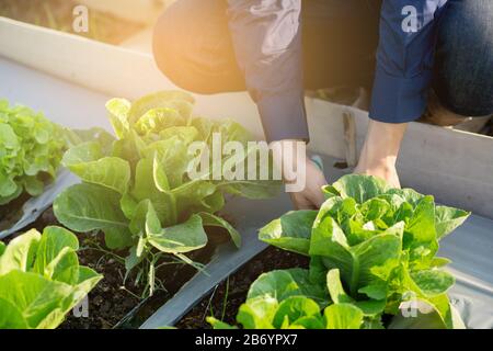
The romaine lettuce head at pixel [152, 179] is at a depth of 130 centimetres.
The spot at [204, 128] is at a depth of 139 centimetres.
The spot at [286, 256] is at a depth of 134 centimetres.
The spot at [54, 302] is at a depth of 107 centimetres.
